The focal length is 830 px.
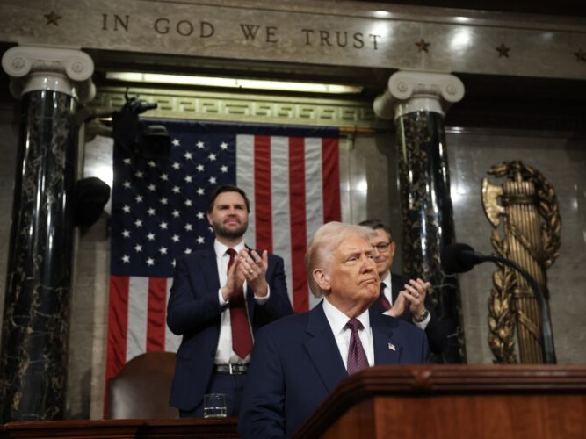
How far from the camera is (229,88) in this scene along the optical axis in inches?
339

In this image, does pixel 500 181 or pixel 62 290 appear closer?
pixel 62 290

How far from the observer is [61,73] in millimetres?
7259

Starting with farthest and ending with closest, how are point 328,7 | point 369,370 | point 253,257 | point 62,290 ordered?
point 328,7 > point 62,290 > point 253,257 > point 369,370

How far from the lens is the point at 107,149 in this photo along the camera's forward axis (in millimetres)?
8220

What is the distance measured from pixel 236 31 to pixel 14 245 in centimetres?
281

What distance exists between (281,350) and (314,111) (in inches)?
242

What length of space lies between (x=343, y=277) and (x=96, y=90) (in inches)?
232

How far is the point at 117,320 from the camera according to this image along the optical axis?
7661 mm

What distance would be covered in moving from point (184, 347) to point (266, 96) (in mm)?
4709

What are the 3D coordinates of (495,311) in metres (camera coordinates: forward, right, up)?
(8.37, 2.03, -0.92)

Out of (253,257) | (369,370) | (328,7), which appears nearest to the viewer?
(369,370)

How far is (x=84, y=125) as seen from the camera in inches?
321

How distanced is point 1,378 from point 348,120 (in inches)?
170

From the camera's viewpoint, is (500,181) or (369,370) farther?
(500,181)

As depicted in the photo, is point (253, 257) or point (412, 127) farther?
point (412, 127)

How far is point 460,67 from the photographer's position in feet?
26.6

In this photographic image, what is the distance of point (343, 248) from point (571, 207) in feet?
21.1

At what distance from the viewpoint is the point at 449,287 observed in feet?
24.2

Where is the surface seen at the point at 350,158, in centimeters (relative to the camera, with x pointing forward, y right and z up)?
(869, 60, 64)

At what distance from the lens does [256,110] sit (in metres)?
8.66

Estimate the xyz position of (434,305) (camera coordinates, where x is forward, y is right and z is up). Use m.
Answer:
(7.31, 1.24, -0.75)

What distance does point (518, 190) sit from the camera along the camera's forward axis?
873 cm
